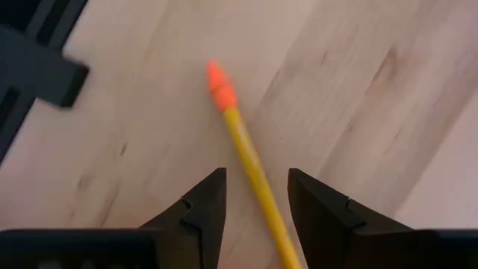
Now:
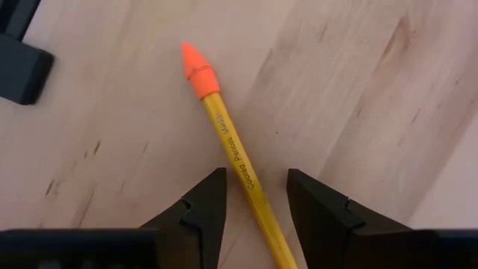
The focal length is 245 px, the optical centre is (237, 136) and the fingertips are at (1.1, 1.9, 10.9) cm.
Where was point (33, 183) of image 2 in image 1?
[66, 178]
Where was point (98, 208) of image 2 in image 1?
[123, 201]
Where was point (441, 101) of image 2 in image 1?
[419, 122]
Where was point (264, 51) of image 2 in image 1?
[273, 70]
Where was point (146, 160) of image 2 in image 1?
[167, 160]
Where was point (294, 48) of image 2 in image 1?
[299, 70]
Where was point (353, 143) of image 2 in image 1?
[346, 152]
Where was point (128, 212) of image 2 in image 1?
[148, 206]
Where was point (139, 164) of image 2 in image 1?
[160, 163]
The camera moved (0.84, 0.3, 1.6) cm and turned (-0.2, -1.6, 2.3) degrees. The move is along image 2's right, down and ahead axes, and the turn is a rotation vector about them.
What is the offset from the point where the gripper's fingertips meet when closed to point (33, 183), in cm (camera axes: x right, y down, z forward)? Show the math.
Same point in image 1: (66, 178)
Lens distortion: small
Without the rotation = (66, 178) rotated by (0.2, 1.6, -2.3) degrees = (78, 183)
Parallax in x = 78 - 33 = 45 px
Pixels from centre = 78 - 237 = -159 px
Depth = (focal length · move right - pixels from centre · move ahead) / parallax = (245 · 0.84 - (-159) · 1.6) / 45 = (205.8 - (-254.4)) / 45 = 460.2 / 45 = 10.2 cm
Right of the camera = (x - centre x) · depth / focal length = (33 - 237) · 10.2 / 245 = -8.5 cm
Down from the camera = (y - centre y) · depth / focal length = (183 - 136) · 10.2 / 245 = 2.0 cm
Offset = (right, down, depth) - fingertips = (-8.5, 2.0, 10.2) - (1.1, 1.9, 10.9) = (-9.6, 0.1, -0.7) cm
Between the fingers? no
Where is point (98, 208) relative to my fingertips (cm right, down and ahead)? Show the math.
Same point in image 1: (123, 201)
Lens distortion: small
Without the rotation = (123, 201) rotated by (0.2, 1.6, -2.3) degrees = (134, 204)
Parallax in x = 134 - 98 = 36 px
Pixels from centre = 134 - 237 = -103 px
Depth = (focal length · move right - pixels from centre · move ahead) / parallax = (245 · 0.84 - (-103) · 1.6) / 36 = (205.8 - (-164.8)) / 36 = 370.6 / 36 = 10.3 cm
Right of the camera = (x - centre x) · depth / focal length = (98 - 237) · 10.3 / 245 = -5.8 cm
Down from the camera = (y - centre y) · depth / focal length = (208 - 136) · 10.3 / 245 = 3.0 cm
Offset = (right, down, depth) - fingertips = (-5.8, 3.0, 10.3) - (1.1, 1.9, 10.9) = (-6.9, 1.1, -0.6) cm
Between the fingers? no
